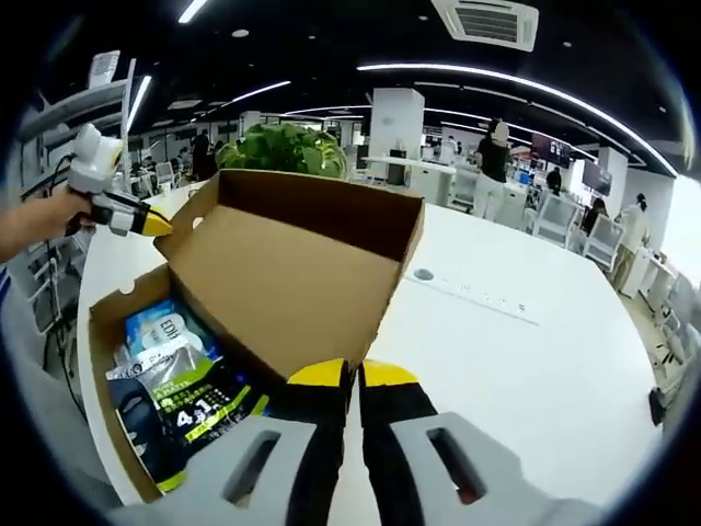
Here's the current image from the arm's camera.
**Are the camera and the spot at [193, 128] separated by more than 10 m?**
no

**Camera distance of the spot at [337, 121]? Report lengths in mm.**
5515 mm

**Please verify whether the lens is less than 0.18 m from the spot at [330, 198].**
no

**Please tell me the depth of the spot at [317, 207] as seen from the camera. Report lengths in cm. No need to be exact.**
23 cm

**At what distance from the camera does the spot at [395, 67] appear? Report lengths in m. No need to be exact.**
3.01 m

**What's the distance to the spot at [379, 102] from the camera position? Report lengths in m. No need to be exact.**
4.75 m

